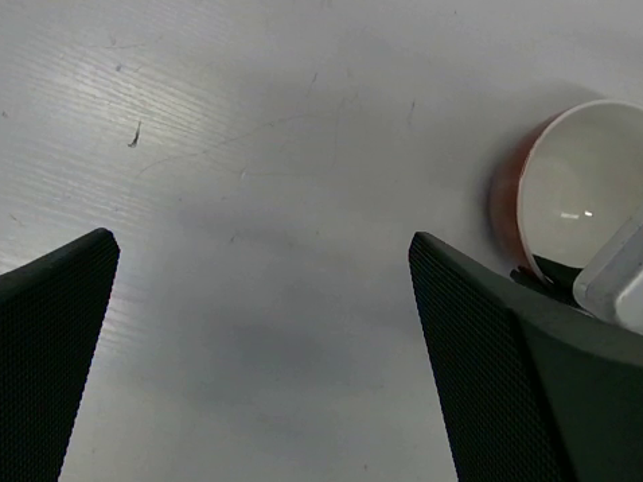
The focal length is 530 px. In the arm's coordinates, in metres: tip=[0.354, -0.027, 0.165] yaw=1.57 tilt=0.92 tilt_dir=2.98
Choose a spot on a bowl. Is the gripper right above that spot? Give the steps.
Bowl: at (601, 158)
Spot straight below the gripper: (216, 214)
Error right in the image ≈ 0.237 m
Error up in the image ≈ 0.038 m
Image right, in the arm's axes = (cos(yaw), sin(yaw)) = (cos(1.57), sin(1.57)) = (0.001, 1.000)
Image up, in the arm's axes = (-sin(yaw), cos(yaw)) = (-1.000, 0.001)
Move = error right × image right + error up × image up = 0.237 × (0.001, 1.000) + 0.038 × (-1.000, 0.001) = (-0.038, 0.237) m
Target = tip + move = (0.354, -0.027) + (-0.038, 0.237) = (0.316, 0.210) m
Length of the move = √((-0.038)² + 0.237²) = 0.240 m
Lined up (within 0.02 m)? 0.240 ≥ 0.02, so no
